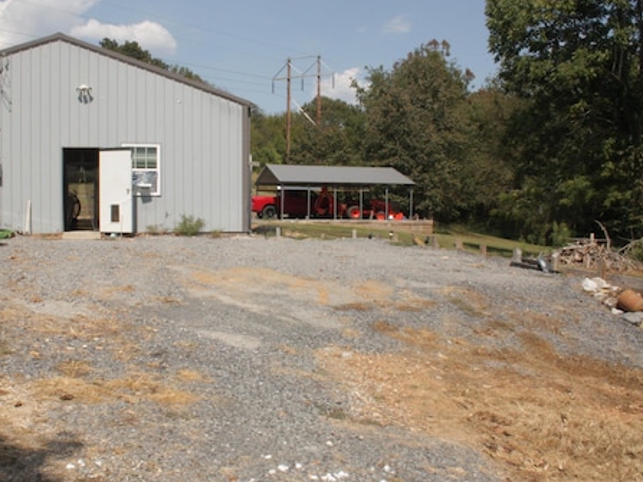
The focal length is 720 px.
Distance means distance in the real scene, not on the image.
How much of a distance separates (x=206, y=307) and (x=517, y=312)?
5032 mm

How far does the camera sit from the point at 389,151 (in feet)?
158

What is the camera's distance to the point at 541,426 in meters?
6.28

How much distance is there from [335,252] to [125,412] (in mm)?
11216

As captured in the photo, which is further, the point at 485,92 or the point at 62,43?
the point at 485,92

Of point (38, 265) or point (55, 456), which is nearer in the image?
point (55, 456)

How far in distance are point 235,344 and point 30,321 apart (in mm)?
2174

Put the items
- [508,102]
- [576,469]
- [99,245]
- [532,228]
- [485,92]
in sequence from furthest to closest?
[485,92], [508,102], [532,228], [99,245], [576,469]

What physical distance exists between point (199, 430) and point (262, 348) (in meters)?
2.56

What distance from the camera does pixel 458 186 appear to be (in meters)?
47.1

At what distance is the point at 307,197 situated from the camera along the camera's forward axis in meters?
39.3

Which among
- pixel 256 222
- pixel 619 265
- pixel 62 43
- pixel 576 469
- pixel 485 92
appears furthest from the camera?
pixel 485 92

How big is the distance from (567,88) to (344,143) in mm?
27944

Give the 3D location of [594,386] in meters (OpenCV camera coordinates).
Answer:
(3.11, 1.66, 8.50)

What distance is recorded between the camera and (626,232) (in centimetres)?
2929

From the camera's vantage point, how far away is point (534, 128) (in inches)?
1127

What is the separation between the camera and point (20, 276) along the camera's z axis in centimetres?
967

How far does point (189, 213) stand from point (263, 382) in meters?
13.2

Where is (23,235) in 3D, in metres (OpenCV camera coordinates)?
(-7.59, -0.14, 17.95)

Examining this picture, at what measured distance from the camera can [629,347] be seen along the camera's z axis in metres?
10.7

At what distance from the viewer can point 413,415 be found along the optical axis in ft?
20.4

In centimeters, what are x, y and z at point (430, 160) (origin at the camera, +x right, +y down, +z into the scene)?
(703, -521, 4712)

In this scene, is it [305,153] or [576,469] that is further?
[305,153]
